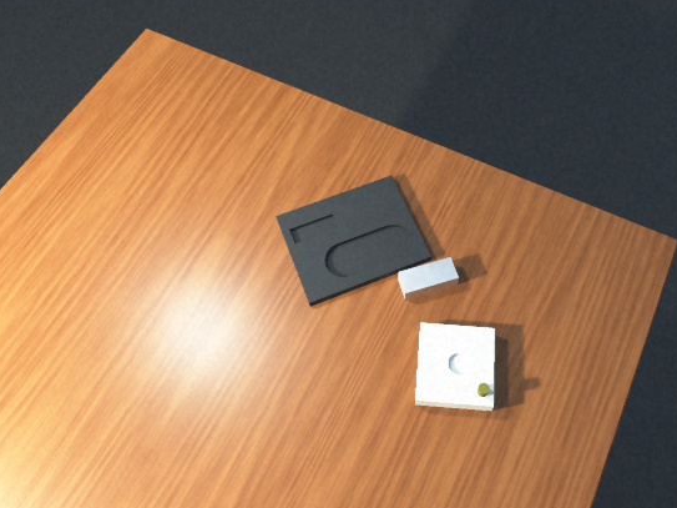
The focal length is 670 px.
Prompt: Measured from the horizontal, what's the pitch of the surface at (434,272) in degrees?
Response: 0

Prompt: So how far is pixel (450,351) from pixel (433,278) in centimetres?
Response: 9

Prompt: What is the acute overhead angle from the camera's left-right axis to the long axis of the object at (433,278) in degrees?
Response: 15

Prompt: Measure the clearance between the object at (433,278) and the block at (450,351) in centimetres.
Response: 4

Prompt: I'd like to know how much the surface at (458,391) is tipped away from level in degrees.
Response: 0

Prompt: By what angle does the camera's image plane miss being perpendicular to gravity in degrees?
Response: 26

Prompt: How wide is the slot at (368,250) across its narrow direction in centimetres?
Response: 4

